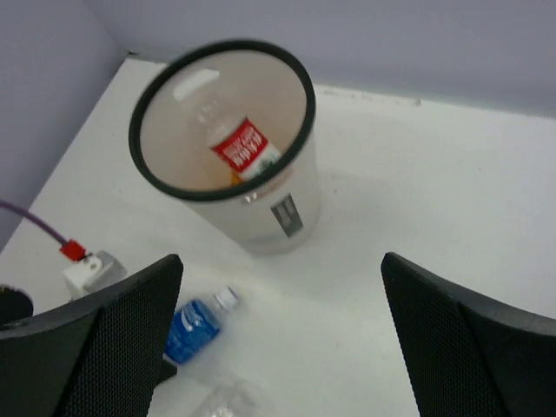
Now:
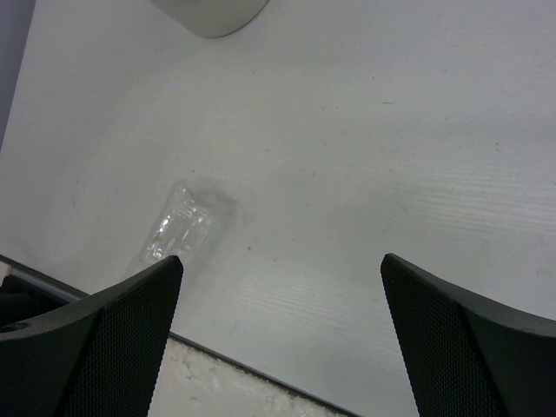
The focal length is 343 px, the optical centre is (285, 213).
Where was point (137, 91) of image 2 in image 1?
hidden
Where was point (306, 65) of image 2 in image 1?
[327, 306]
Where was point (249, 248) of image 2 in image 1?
out of view
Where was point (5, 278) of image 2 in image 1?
out of view
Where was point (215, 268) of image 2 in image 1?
out of view
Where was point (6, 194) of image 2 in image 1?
out of view
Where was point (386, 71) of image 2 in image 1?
[385, 333]
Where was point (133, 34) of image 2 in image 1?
[176, 216]
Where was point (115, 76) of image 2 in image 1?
[152, 246]
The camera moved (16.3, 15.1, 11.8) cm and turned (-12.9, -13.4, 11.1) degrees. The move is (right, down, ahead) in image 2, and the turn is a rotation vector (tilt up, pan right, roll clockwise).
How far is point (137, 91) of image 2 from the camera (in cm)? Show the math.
Match in image 1: hidden, so can't triangulate
Depth by eye ≈ 46.7 cm
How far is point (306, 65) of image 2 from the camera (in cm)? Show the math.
Match in image 1: (327, 306)
Lens distortion: small
Without the rotation = (327, 306) rotated by (12.9, 13.4, -11.1) degrees = (420, 212)
Disparity in y = 212 − 65 = 147 px
Pixels from centre = 212 − 213 = -1 px
Depth = (focal length × move down − pixels from centre × move ahead) ÷ disparity = (343 × 15.1 − (-1) × 11.8) ÷ 147 = (5179.3 − (-11.8)) ÷ 147 = 5191.1 ÷ 147 = 35.3 cm
